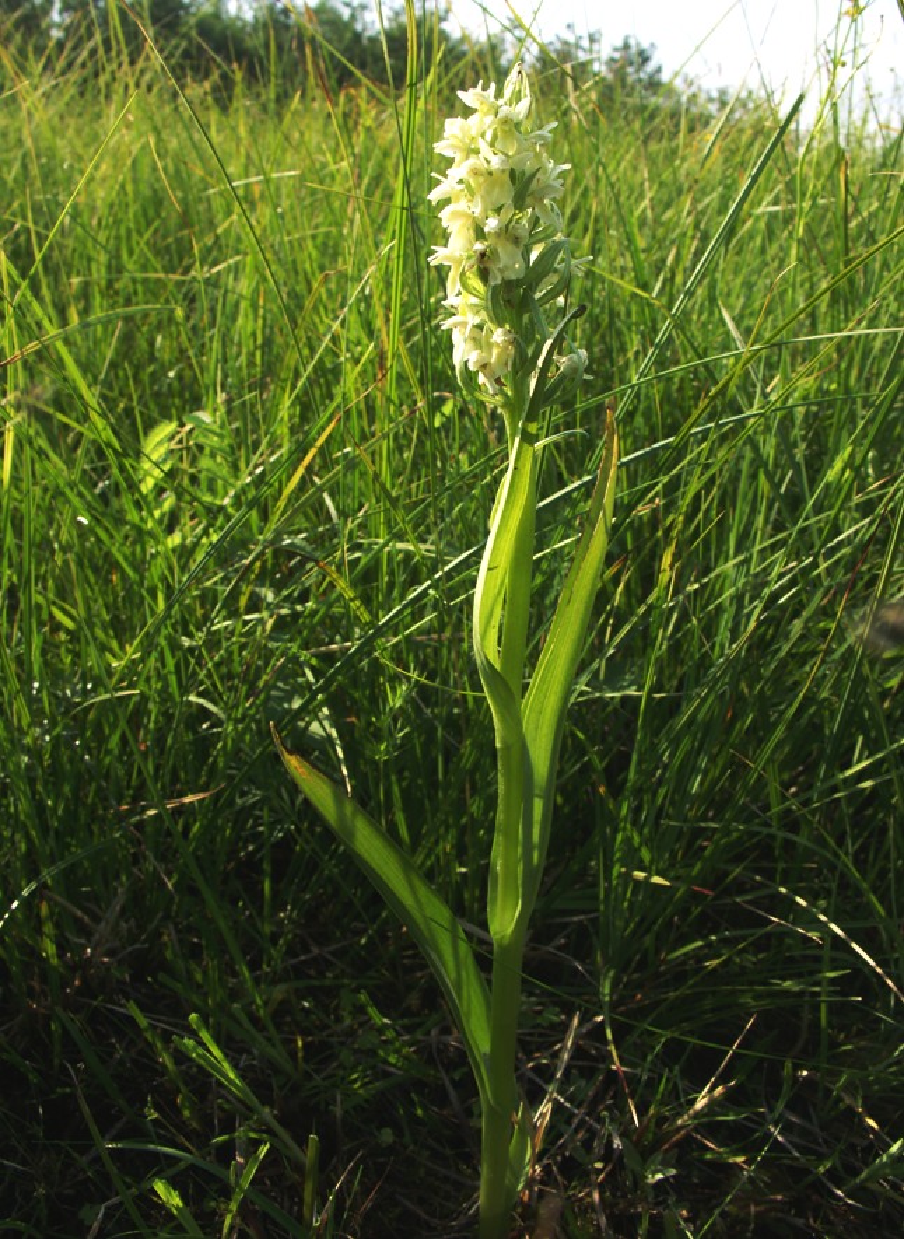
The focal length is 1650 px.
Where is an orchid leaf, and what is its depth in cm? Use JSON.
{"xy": [564, 660], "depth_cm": 43.9}
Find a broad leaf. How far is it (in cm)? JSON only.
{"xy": [406, 906], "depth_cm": 45.1}
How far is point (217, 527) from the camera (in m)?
0.597
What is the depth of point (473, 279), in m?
0.437
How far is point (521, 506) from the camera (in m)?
0.435
